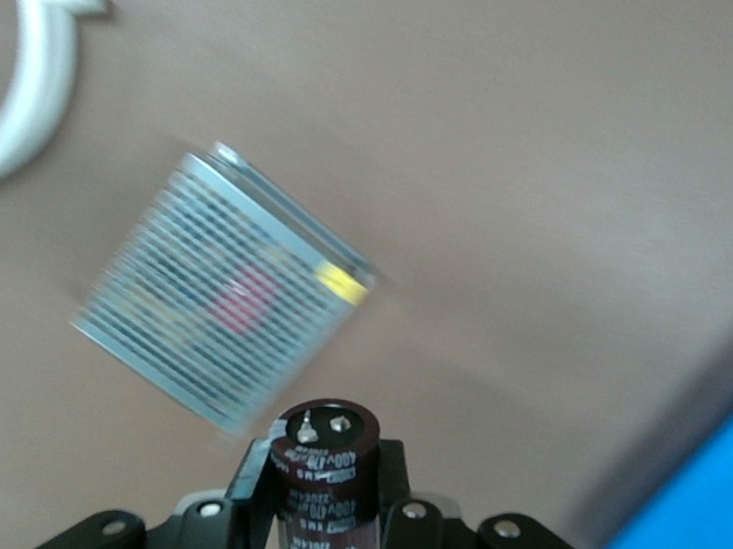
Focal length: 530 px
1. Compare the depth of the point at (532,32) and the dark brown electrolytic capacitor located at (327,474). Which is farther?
point at (532,32)
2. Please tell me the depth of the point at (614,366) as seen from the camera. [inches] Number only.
12.4
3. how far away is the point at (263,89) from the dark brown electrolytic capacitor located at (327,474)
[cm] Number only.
20.6
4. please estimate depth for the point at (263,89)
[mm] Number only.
271
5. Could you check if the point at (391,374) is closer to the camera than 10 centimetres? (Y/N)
N
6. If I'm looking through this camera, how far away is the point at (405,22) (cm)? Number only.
26.5
